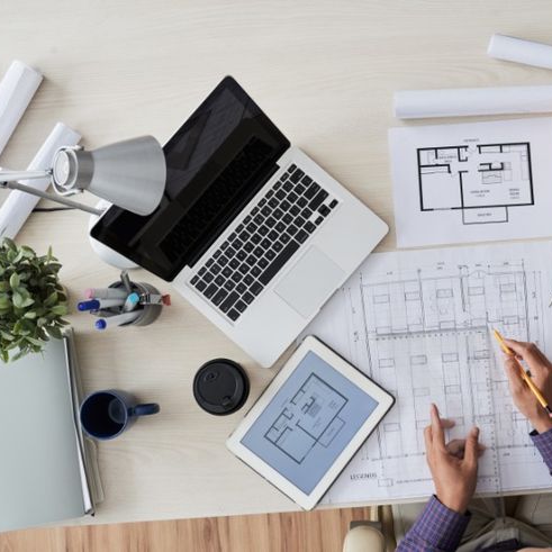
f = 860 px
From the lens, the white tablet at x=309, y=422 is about 4.8 ft away.
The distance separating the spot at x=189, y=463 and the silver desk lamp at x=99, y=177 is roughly 1.8 ft.
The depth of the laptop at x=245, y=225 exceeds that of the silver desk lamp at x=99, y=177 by 0.8 ft.
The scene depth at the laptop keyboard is 4.9 ft.
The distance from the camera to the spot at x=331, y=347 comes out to 4.9 ft.
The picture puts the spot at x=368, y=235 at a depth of 4.9 ft.
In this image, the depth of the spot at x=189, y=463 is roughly 4.8 ft.
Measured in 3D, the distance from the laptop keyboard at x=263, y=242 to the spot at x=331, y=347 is 0.7 ft.
